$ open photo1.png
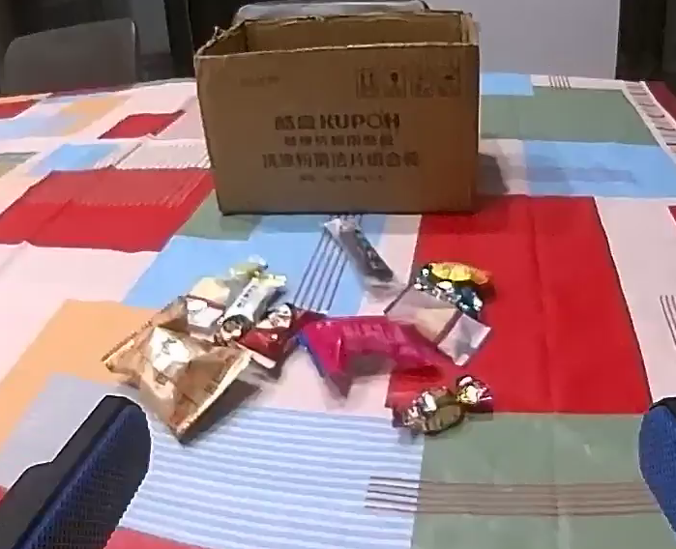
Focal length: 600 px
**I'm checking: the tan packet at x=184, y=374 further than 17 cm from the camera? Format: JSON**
{"answer": true}

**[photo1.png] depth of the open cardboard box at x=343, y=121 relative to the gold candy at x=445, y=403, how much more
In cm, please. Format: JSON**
{"answer_cm": 15.9}

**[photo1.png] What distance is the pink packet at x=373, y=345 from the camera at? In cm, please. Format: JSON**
{"answer_cm": 34.9}

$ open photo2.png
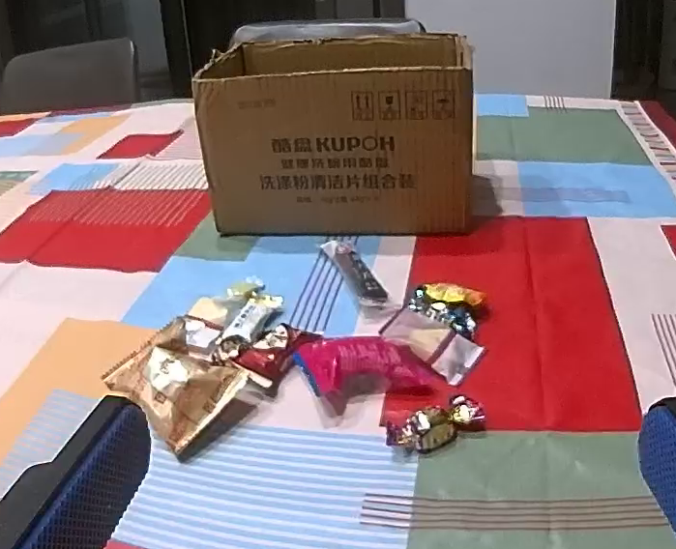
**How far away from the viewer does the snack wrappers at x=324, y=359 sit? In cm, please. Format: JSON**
{"answer_cm": 36.2}

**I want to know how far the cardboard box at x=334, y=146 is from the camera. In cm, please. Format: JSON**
{"answer_cm": 48.5}

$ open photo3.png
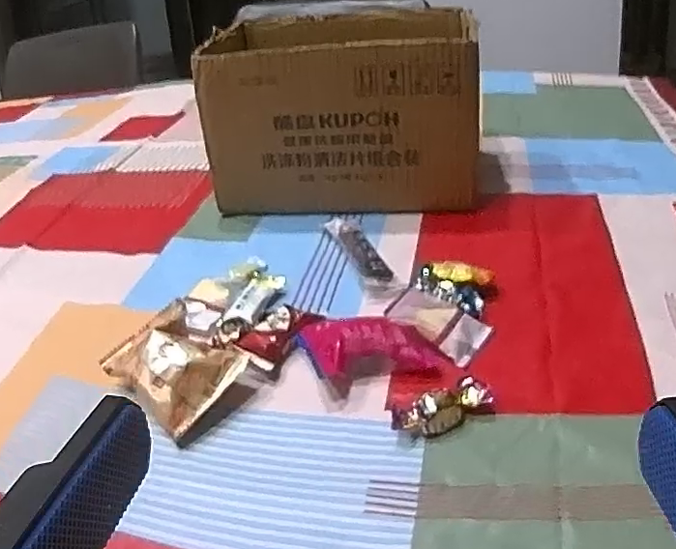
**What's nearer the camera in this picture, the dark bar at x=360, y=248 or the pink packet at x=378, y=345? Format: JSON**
{"answer": "pink packet"}

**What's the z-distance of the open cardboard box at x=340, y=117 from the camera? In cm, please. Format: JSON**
{"answer_cm": 46.7}

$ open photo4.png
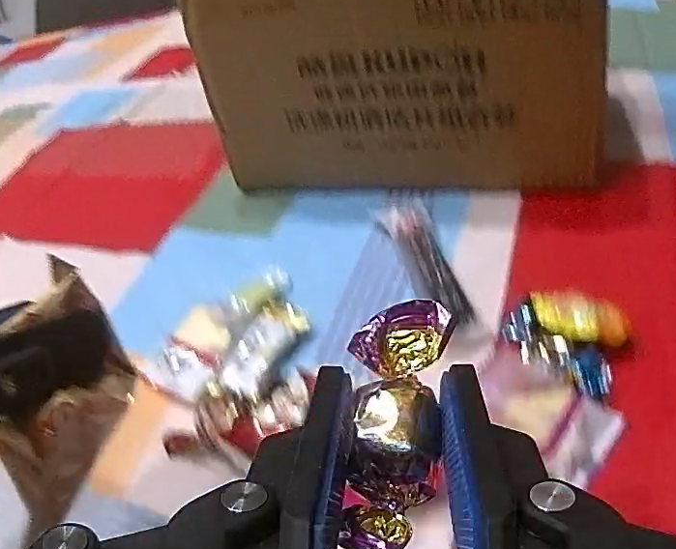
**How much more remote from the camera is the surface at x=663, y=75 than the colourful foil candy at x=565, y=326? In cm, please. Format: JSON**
{"answer_cm": 17.3}

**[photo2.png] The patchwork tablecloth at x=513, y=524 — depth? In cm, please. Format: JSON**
{"answer_cm": 27.4}

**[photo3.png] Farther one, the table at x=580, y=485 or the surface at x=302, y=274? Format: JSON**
{"answer": "surface at x=302, y=274"}

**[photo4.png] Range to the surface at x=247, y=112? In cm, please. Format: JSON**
{"answer_cm": 34.6}

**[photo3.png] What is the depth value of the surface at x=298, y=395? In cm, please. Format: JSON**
{"answer_cm": 35.0}

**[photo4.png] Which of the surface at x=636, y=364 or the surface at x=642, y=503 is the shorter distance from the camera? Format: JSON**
{"answer": "surface at x=642, y=503"}

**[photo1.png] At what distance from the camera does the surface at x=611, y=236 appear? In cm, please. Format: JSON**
{"answer_cm": 45.9}

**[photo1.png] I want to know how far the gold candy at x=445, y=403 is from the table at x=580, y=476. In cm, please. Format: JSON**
{"answer_cm": 8.3}

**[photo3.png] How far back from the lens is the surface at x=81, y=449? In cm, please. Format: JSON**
{"answer_cm": 9.1}

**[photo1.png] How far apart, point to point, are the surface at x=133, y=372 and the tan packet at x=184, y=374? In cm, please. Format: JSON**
{"answer_cm": 3.4}

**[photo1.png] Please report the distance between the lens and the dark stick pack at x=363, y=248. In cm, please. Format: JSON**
{"answer_cm": 44.9}

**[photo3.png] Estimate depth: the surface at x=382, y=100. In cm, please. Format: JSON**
{"answer_cm": 45.2}

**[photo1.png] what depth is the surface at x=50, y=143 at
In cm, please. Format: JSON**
{"answer_cm": 78.8}

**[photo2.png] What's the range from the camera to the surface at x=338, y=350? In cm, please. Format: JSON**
{"answer_cm": 35.8}

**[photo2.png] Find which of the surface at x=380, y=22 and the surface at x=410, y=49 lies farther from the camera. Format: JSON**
{"answer": "surface at x=380, y=22"}

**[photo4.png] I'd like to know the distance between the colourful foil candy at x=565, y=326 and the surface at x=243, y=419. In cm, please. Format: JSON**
{"answer_cm": 14.2}

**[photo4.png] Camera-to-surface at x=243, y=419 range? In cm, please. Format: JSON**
{"answer_cm": 24.3}

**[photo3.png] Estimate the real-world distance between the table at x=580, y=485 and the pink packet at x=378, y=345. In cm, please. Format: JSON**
{"answer_cm": 13.9}

